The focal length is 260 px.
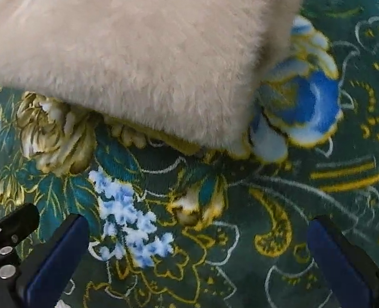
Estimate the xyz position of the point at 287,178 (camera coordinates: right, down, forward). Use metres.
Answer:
(0.088, 0.023, 0.227)

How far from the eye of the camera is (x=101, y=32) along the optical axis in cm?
13.3

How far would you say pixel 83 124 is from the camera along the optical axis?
13.21 inches

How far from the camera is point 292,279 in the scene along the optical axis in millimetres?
210

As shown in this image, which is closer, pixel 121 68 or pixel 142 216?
pixel 121 68

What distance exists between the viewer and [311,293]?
199mm

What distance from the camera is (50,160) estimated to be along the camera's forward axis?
341mm

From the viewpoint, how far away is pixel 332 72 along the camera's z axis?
223mm

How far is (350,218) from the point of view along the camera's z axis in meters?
0.197

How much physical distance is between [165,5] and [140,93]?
47 mm

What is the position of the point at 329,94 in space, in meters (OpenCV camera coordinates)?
(0.133, -0.056, 0.222)

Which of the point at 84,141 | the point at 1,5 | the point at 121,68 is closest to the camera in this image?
the point at 121,68

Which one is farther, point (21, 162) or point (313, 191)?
point (21, 162)

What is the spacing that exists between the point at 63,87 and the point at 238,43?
0.110m

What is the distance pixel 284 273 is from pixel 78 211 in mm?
249

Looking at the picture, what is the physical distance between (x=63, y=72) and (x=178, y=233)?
0.187 meters

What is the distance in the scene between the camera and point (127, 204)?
289 mm
